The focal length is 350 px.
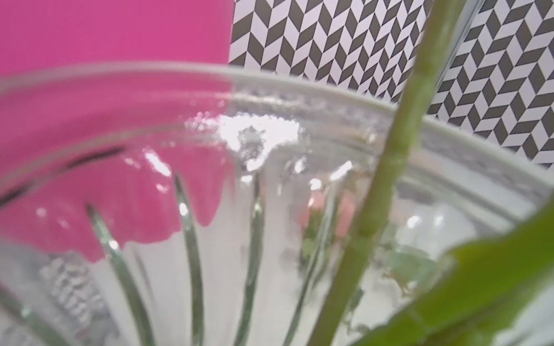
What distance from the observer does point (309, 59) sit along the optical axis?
21.84 inches

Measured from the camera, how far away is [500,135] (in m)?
0.789

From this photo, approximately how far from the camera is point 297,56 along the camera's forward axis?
537mm

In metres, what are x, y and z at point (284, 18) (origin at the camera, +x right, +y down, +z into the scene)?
(0.005, -0.186, 0.490)

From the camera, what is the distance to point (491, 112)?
77.3 centimetres

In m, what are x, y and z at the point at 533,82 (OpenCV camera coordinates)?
(0.445, -0.144, 0.728)

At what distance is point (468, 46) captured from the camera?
743mm

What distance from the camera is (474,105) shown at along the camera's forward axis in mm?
778

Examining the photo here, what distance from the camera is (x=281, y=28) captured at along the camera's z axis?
1.620ft

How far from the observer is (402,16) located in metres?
0.627

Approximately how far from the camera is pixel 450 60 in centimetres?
75.8
